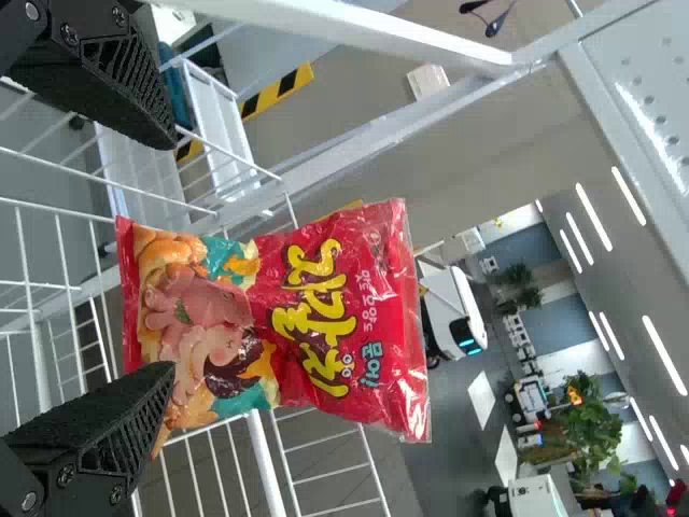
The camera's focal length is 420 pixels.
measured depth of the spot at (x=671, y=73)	278 millimetres
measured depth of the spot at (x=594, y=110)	293 millimetres
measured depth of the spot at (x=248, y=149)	1602 millimetres
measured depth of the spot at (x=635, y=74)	285 millimetres
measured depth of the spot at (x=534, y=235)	11976 millimetres
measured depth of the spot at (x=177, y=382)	267 millimetres
